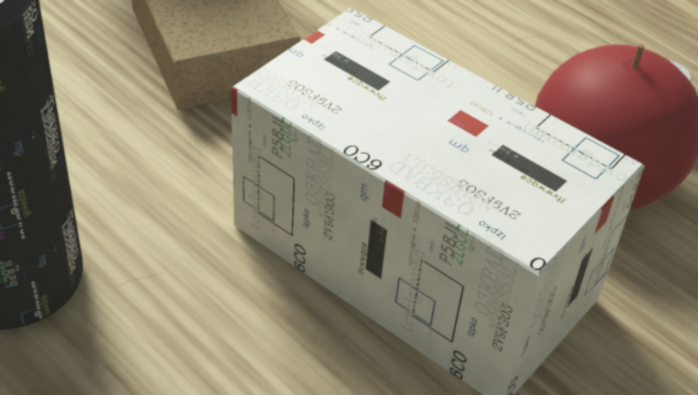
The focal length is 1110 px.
Is the surface at (x=575, y=105) further away from the camera than the surface at (x=552, y=250)? Answer: yes
How far does the box at (x=428, y=197) lie from the point of view of this shot? I need it in metres. Digits only. Answer: 0.355
From the camera, how far is the surface at (x=43, y=274)? I need it in metres. Digits only. Answer: 0.383
Where along the depth axis is the surface at (x=307, y=234), counting from the camera? I need it in metres. Digits only. Answer: 0.408
Less than 0.73 meters from the camera: is that where the surface at (x=151, y=269) is? Answer: yes
Estimate the camera's range to the surface at (x=458, y=374). I need it in metres. Digits only. Answer: 0.392
How far away does the surface at (x=405, y=47) sit from the point where this was shot? I need it in metres. Digits only. Answer: 0.410
